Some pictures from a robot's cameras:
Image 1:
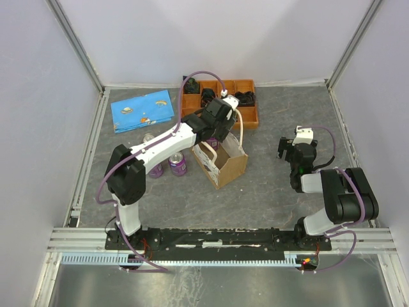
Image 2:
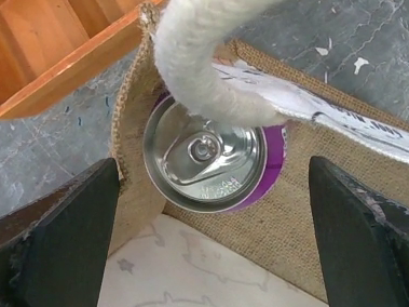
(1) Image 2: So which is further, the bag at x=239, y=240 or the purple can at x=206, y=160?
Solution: the bag
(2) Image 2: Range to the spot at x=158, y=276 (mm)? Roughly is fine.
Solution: 235 mm
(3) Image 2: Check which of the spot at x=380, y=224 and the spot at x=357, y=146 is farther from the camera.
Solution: the spot at x=357, y=146
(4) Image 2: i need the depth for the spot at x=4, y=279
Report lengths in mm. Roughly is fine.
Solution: 73 mm
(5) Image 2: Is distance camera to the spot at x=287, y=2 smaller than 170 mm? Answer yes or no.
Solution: no
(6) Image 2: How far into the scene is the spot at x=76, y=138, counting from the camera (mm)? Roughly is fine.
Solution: 322 mm
